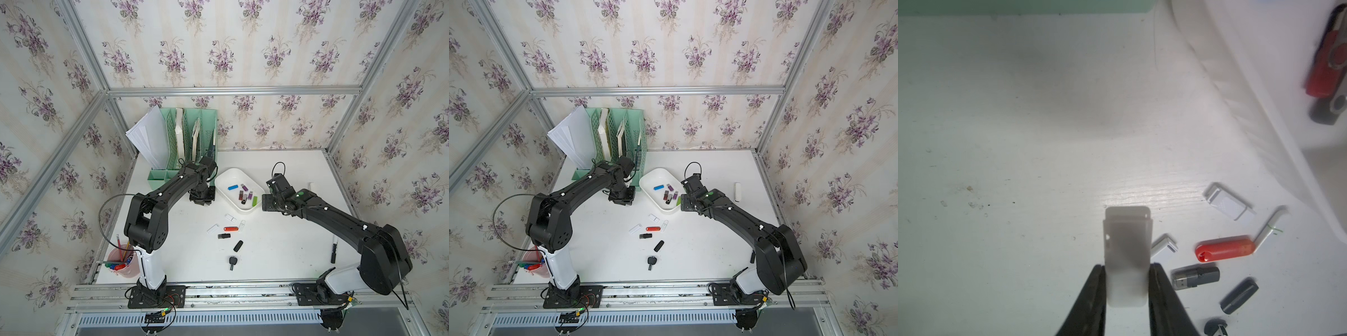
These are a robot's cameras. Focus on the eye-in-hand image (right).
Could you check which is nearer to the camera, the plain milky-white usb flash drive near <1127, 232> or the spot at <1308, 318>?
plain milky-white usb flash drive near <1127, 232>
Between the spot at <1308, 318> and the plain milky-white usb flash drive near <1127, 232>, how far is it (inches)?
14.8
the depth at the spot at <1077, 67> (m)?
0.134
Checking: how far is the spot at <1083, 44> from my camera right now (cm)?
12.8
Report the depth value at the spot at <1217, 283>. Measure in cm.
22.6
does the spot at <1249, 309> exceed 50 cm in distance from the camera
nope
